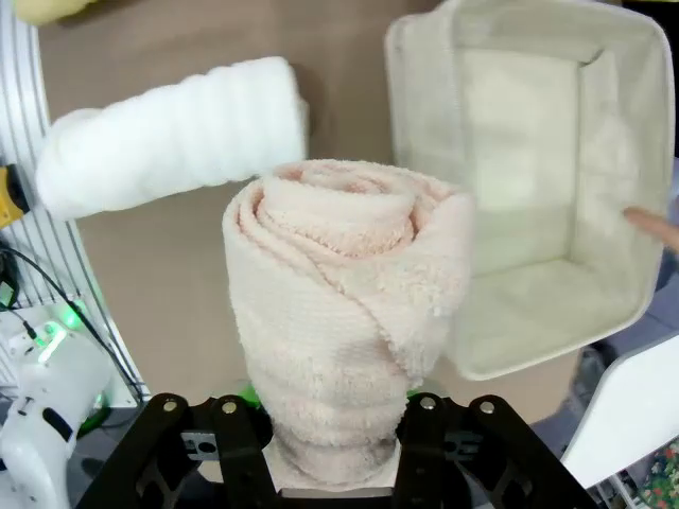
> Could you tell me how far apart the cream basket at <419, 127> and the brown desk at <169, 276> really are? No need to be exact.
~27 centimetres
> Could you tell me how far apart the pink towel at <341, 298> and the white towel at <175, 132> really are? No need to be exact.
~21 centimetres
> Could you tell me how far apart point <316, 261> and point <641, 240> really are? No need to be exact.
~36 centimetres
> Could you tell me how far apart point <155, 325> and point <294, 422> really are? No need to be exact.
~34 centimetres
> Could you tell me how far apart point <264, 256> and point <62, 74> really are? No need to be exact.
~34 centimetres
